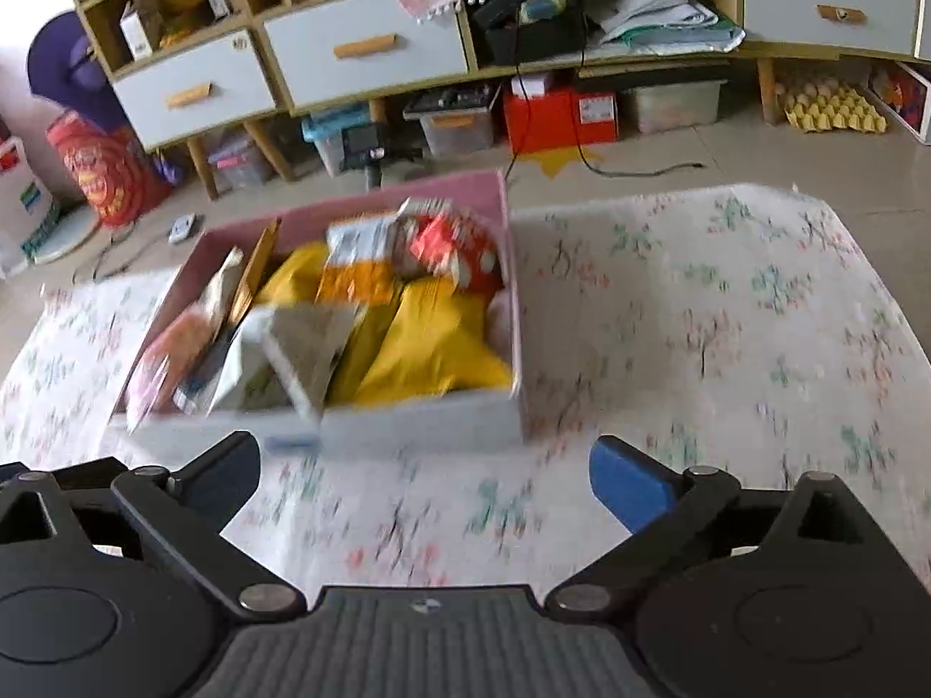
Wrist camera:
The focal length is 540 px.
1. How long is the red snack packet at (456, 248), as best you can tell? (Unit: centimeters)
5.4 centimetres
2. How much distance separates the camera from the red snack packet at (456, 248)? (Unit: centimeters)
28.4 centimetres
